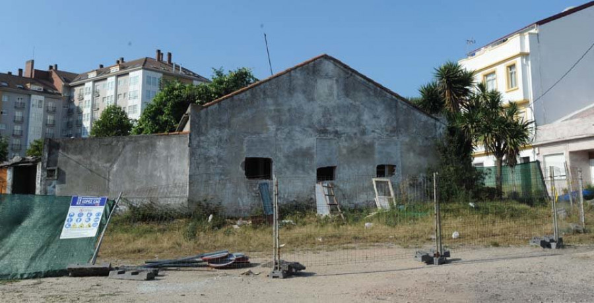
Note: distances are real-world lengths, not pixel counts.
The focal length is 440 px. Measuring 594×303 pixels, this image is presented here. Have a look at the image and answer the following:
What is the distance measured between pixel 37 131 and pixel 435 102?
77.9 meters

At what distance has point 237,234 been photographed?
12781mm

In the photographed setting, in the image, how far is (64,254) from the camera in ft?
28.3

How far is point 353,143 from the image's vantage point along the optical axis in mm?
18312

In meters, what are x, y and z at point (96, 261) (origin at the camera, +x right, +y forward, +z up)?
(-4.46, 9.68, -2.46)

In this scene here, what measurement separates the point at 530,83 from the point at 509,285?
80.4 feet

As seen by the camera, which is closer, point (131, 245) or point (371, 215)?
point (131, 245)

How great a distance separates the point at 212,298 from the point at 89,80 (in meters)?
80.6

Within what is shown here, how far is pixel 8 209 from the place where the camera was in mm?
8625

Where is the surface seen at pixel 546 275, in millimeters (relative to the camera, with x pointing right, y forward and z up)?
(4300, 7512, -2136)

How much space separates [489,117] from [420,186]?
14.3 ft

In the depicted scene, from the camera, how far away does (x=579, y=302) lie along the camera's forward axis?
232 inches

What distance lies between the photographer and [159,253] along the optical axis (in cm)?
1071

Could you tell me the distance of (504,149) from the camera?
62.7 ft

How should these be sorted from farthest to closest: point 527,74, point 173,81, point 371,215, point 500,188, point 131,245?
point 173,81
point 527,74
point 500,188
point 371,215
point 131,245

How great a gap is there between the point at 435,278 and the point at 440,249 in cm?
160

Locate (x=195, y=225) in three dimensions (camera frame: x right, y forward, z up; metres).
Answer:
(-3.00, 12.90, -2.20)

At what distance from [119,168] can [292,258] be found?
9.58 meters

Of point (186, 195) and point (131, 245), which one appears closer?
point (131, 245)

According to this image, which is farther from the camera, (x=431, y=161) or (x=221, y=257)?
(x=431, y=161)

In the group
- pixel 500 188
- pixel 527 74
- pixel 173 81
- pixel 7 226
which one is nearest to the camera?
pixel 7 226

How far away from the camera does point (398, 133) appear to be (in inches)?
744

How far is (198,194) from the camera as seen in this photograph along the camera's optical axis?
15984 millimetres
